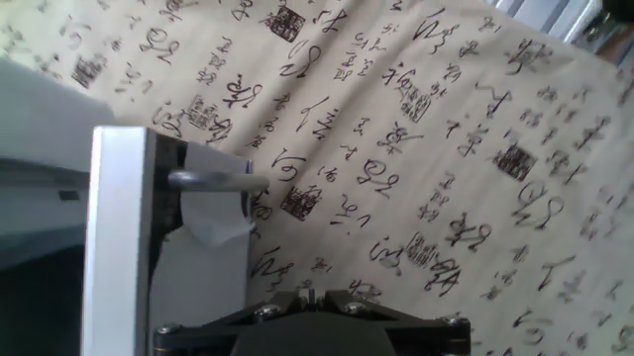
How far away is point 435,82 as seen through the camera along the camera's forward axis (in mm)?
484

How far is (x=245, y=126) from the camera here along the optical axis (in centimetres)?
49.8

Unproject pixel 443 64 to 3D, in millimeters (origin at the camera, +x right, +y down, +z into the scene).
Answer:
(133, -118, 483)

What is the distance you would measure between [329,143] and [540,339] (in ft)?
0.993

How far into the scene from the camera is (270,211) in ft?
1.618

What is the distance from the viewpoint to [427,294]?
0.481 m

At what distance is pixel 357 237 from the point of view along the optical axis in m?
0.488

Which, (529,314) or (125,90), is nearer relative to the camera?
(529,314)

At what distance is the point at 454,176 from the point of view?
18.92 inches

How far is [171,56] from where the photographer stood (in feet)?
1.667

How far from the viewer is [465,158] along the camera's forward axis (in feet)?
1.574

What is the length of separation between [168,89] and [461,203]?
347mm

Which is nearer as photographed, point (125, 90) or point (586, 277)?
point (586, 277)

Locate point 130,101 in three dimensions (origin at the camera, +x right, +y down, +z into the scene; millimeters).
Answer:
(-215, -82, 510)

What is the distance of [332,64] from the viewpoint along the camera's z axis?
49.1 cm

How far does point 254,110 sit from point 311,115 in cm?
6.5

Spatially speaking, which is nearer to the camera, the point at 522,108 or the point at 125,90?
the point at 522,108

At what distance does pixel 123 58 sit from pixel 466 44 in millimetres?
382

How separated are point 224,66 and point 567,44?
36.8 cm

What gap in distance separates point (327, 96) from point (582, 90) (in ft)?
0.878

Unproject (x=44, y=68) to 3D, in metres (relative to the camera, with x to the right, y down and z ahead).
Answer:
(-0.318, -0.122, 0.518)
